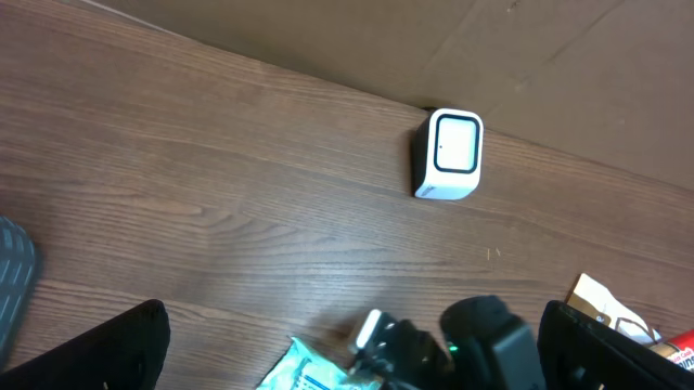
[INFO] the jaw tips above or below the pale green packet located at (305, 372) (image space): Above.
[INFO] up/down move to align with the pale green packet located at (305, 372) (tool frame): Down 12.8 in.
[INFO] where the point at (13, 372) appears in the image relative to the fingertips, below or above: Below.
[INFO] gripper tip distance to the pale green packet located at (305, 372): 15.8 in.
